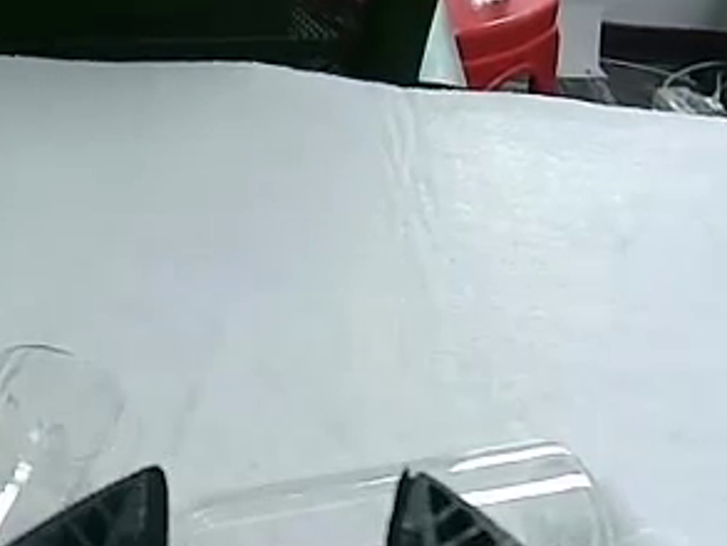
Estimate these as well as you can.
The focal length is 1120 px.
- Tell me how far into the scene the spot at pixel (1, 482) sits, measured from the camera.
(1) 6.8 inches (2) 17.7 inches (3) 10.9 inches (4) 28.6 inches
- 3
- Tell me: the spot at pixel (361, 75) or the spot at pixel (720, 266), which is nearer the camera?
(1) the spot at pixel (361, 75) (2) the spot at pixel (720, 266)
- 2
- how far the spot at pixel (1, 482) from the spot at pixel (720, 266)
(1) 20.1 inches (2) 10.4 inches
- 2
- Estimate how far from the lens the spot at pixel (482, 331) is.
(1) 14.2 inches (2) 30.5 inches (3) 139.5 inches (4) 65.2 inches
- 1
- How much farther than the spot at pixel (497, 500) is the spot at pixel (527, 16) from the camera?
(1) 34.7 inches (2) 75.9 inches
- 1
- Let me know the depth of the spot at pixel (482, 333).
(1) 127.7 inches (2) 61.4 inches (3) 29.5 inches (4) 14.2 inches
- 4
